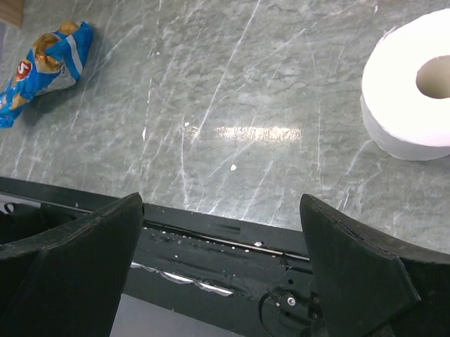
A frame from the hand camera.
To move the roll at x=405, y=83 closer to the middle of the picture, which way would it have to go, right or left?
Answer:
left
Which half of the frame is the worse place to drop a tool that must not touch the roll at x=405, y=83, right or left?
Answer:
right
